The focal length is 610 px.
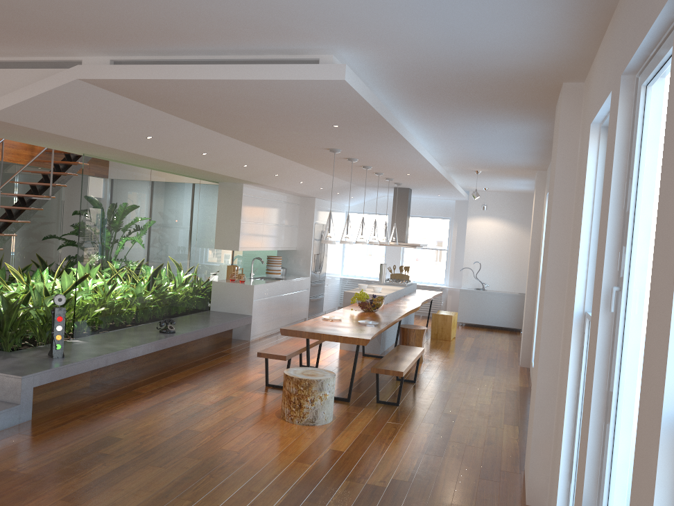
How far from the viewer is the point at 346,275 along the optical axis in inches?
546

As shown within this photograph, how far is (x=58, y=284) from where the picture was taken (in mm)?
6815

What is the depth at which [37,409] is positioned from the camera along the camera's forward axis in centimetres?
515

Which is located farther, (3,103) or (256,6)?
(3,103)

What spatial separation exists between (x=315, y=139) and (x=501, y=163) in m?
3.15

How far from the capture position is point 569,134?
12.7ft

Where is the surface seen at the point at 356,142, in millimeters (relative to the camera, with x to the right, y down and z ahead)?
(188, -1047, 5845)

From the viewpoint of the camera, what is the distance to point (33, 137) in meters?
5.15

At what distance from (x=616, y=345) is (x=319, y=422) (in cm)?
340

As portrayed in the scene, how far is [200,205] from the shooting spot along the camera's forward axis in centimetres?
858

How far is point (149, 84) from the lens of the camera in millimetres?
3984

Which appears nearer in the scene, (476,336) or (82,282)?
(82,282)

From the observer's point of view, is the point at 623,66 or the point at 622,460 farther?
the point at 623,66

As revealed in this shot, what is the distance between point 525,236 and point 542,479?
880 centimetres

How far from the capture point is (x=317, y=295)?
1176 cm

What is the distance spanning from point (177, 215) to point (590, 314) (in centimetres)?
601

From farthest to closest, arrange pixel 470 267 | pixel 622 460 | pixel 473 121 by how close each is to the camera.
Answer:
pixel 470 267 → pixel 473 121 → pixel 622 460

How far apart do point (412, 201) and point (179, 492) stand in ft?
33.7

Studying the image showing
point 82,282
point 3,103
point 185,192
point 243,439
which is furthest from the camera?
point 185,192

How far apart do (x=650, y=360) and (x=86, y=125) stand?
4.50 metres

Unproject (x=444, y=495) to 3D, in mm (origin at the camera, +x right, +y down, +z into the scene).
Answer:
(700, 1586, 4008)

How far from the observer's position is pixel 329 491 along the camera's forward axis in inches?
155

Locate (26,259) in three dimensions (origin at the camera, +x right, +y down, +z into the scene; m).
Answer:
(-4.45, 0.09, 8.83)
